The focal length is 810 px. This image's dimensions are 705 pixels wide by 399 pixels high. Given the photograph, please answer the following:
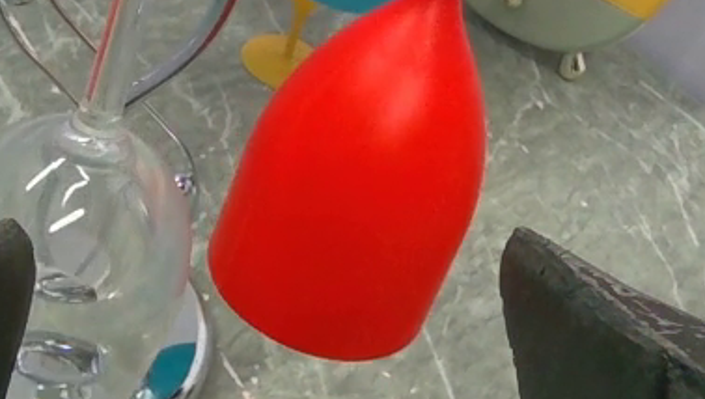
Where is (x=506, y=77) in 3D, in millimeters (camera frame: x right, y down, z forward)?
(143, -115, 759)

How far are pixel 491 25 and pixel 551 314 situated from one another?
0.730 m

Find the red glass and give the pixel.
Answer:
(366, 174)

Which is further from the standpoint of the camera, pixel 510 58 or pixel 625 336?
pixel 510 58

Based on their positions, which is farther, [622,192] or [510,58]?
[510,58]

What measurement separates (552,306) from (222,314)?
0.378 meters

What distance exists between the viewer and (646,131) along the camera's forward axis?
770 millimetres

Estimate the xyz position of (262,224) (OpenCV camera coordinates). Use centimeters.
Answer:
(-2.7, 0.7, 24.1)

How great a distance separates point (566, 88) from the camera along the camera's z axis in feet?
2.553

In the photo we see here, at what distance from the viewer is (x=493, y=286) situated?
568mm

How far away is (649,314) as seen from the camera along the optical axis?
10.4 cm

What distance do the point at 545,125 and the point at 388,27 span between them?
0.524m

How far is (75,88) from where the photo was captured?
569 millimetres

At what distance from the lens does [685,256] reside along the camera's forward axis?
65.8 centimetres

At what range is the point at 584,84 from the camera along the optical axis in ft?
2.598

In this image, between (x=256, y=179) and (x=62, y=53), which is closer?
(x=256, y=179)

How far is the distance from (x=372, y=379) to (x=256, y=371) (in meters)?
0.070

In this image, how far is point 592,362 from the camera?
0.351 ft
